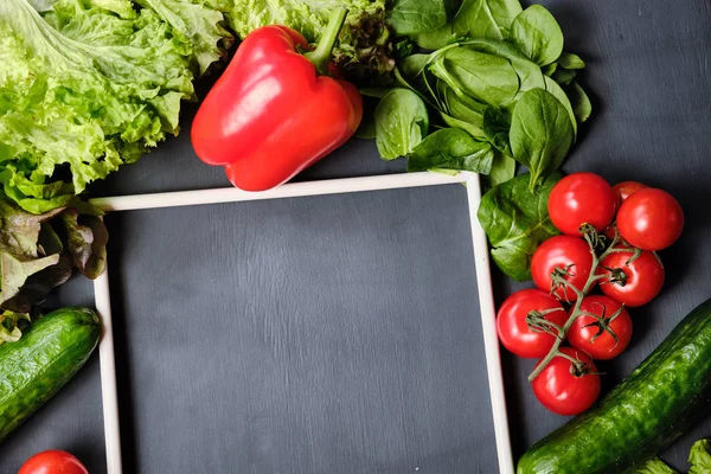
- the red bell pepper width (real) (cm): 6.8
- the red tomato at pixel [519, 326] depth value (cm): 65.5
- the red tomato at pixel [519, 326] - width (cm): 3.7
- the red bell pepper z-depth (cm): 62.9
- longer object the red bell pepper vs the green pepper stem at pixel [327, 40]: red bell pepper
